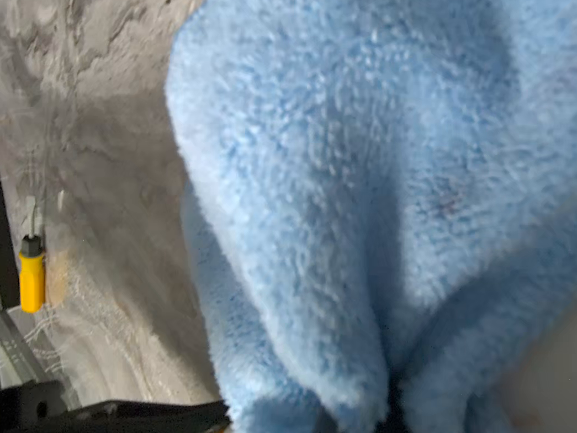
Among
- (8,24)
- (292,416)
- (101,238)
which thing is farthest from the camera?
(8,24)

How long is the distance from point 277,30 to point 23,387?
17.5cm

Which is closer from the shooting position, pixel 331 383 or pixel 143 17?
pixel 331 383

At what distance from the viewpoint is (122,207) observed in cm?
26.1

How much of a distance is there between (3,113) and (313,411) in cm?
51.6

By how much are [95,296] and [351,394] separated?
0.298 metres

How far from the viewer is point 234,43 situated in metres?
0.077

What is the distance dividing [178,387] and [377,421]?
7.55 inches

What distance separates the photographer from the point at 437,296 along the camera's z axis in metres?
0.081

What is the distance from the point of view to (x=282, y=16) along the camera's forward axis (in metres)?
0.071

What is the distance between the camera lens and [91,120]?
0.278 meters

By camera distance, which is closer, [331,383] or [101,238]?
[331,383]

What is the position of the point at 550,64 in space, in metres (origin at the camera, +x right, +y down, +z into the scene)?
(0.048, -0.026, 0.058)

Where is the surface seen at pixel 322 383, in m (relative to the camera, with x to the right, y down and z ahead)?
(0.008, 0.032, 0.081)

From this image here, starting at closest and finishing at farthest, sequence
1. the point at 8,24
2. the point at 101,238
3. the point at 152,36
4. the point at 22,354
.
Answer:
the point at 152,36
the point at 101,238
the point at 8,24
the point at 22,354

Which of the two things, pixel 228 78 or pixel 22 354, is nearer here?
pixel 228 78

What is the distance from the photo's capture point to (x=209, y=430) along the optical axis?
0.523 feet

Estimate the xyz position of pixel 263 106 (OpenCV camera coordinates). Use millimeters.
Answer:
(-5, -21, 76)

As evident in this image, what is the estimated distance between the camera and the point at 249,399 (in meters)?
0.101

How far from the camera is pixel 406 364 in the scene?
0.084m

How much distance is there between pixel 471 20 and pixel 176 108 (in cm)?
6.5

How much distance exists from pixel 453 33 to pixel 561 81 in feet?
0.071

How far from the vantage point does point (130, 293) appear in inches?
10.78
